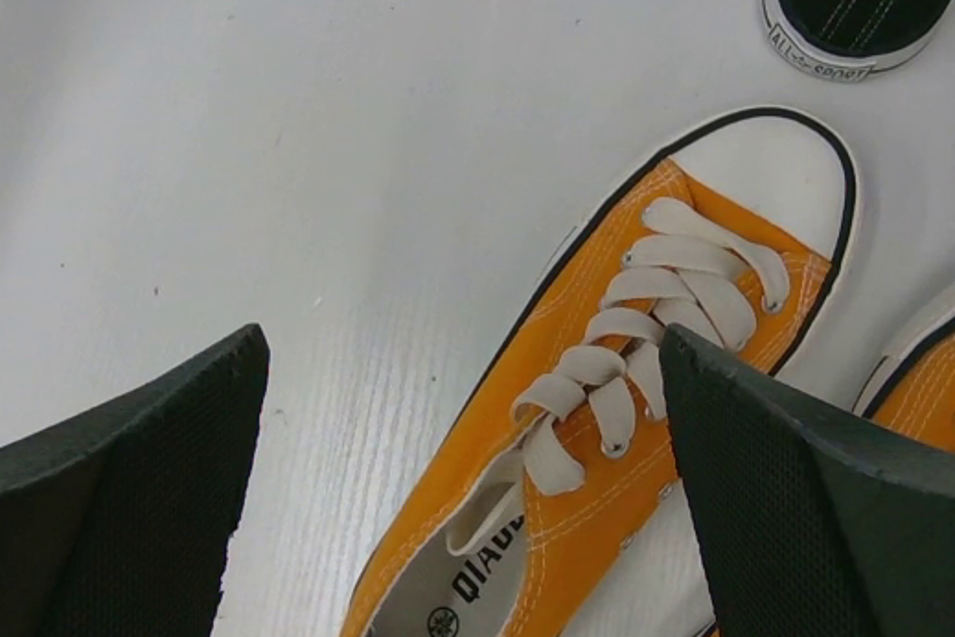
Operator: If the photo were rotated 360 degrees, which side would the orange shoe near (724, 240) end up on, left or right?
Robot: right
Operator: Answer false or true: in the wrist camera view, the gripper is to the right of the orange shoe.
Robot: false
